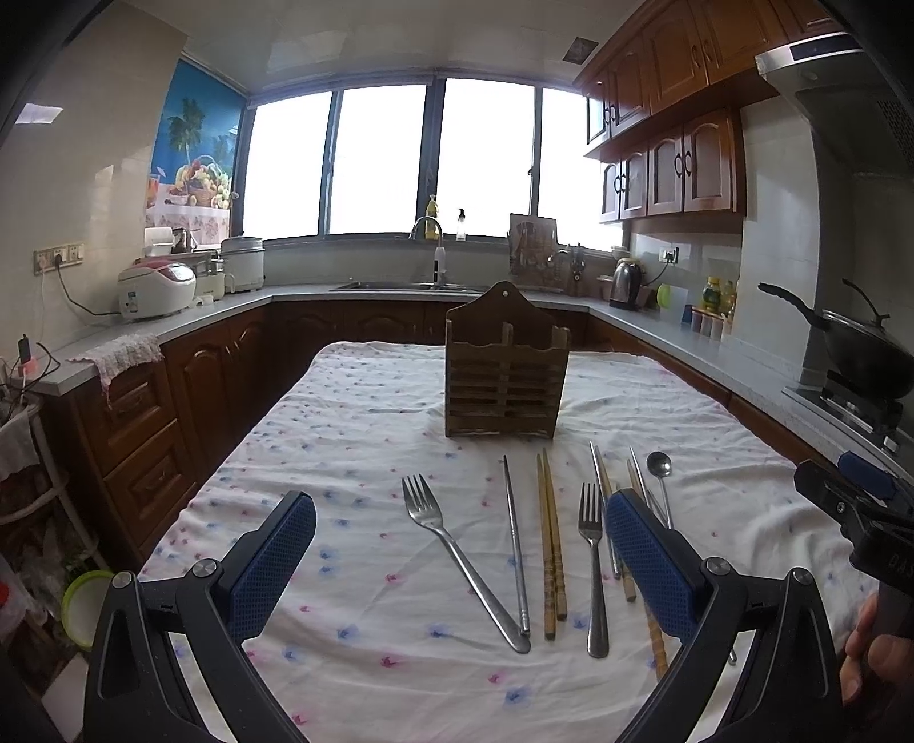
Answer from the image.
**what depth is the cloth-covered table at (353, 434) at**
414 mm

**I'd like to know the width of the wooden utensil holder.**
146 mm

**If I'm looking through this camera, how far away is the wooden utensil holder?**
410 mm

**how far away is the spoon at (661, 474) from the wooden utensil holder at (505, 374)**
224 mm

